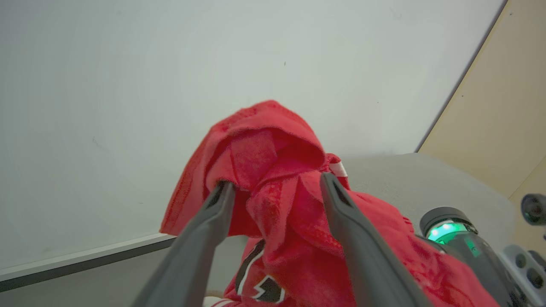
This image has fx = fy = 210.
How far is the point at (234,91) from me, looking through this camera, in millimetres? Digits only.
523

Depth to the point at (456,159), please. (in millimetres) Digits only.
1060

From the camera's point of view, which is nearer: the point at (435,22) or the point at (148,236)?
point at (148,236)

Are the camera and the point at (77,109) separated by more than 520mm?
No.

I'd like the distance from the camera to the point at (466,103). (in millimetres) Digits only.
1051

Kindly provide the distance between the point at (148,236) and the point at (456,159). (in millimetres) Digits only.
1413

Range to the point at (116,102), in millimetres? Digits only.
394

